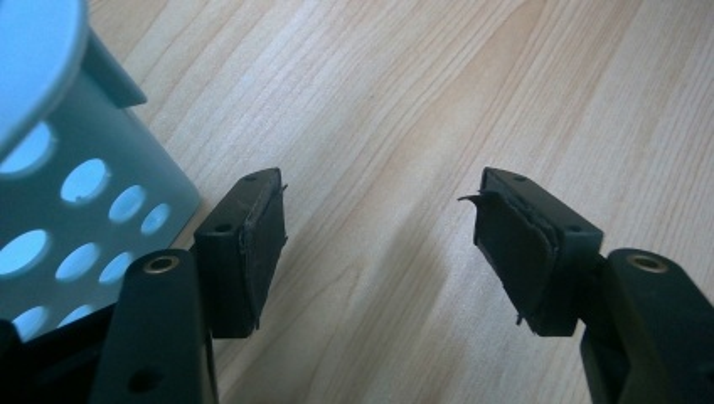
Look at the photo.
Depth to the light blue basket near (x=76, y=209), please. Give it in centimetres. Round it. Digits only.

7

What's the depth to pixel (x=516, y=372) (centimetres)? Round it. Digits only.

11

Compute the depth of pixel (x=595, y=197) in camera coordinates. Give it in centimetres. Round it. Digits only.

13

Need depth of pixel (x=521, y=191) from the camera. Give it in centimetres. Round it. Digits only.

8

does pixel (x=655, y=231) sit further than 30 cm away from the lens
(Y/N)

N

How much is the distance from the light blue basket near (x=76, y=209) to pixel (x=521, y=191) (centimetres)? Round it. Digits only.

9

